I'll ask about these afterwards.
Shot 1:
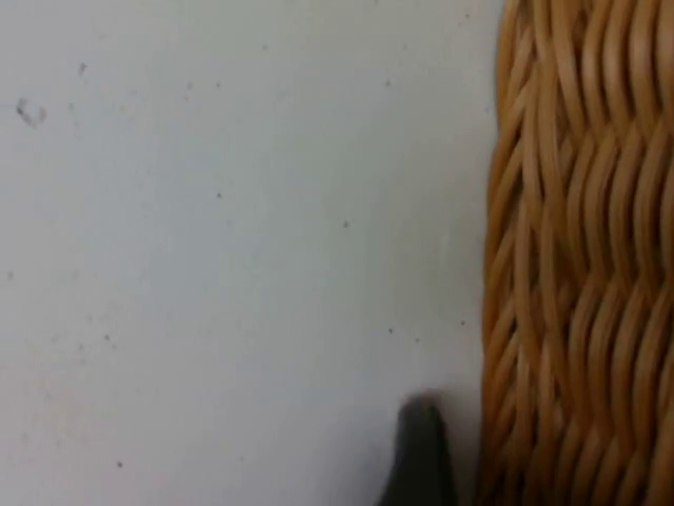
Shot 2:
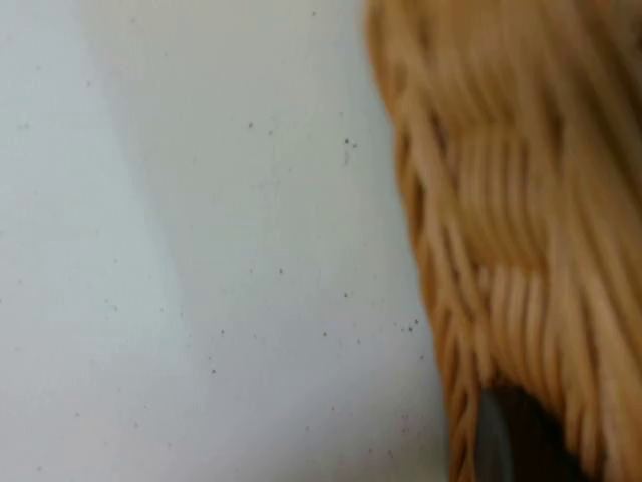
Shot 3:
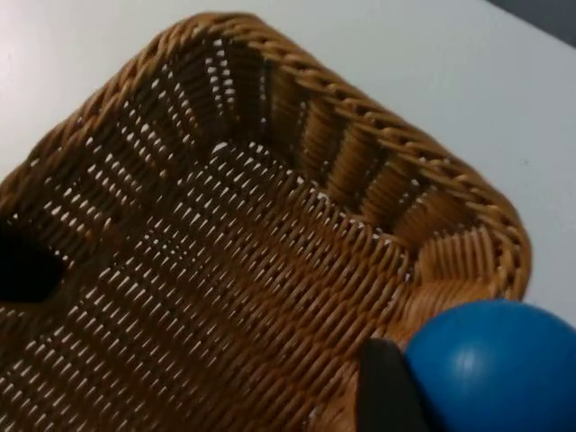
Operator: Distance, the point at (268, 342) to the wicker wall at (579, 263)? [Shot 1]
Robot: 0.054 m.
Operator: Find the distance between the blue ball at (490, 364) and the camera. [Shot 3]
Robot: 0.109 m.
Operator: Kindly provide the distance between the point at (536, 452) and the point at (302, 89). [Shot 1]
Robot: 0.073 m.
